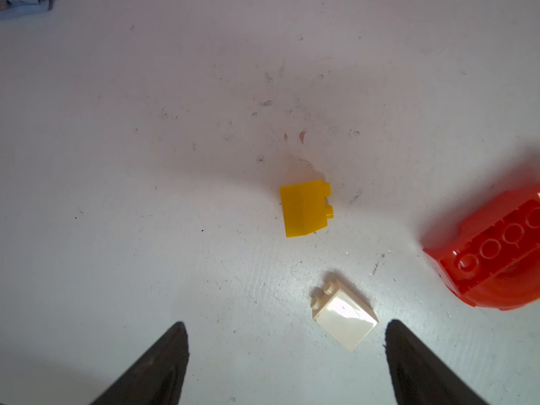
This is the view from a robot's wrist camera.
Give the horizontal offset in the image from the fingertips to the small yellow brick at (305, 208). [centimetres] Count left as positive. -1.5
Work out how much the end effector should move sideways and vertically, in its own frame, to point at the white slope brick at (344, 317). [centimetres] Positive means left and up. [-4.6, -5.9]
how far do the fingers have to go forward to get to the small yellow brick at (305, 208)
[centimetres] 7.0
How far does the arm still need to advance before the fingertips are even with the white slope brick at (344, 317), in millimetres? 57
